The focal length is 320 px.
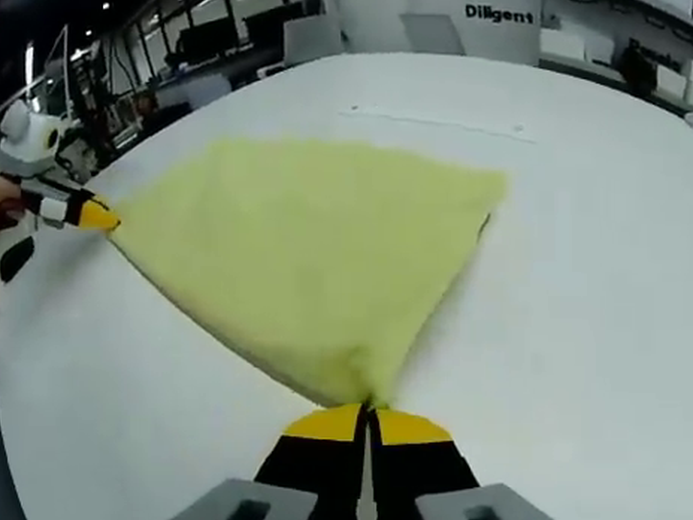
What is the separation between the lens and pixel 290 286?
17.1cm

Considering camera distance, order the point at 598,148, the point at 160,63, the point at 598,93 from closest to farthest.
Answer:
the point at 598,148
the point at 598,93
the point at 160,63

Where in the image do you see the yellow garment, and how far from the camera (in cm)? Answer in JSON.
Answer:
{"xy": [305, 254], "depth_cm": 18.4}

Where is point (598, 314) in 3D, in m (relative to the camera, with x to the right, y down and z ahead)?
(0.143, 0.031, 0.136)

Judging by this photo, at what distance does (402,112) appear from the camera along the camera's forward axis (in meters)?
0.385

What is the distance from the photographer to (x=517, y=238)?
190mm

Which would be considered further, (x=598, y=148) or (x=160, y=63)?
(x=160, y=63)

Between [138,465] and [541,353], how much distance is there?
0.217 m

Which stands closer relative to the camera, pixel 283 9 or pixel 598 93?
pixel 598 93

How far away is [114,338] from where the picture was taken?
6.98 inches

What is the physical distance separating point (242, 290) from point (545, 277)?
18.2 cm

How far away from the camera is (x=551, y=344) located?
0.132 m

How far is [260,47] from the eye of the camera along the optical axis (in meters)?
2.201

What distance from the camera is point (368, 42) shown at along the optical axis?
1.996 meters

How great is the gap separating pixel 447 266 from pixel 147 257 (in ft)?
0.769

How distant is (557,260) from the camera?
0.170 metres

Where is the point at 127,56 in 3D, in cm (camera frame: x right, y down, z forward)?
(-419.0, -385.4, 393.5)

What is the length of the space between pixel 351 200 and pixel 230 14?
4.424 metres
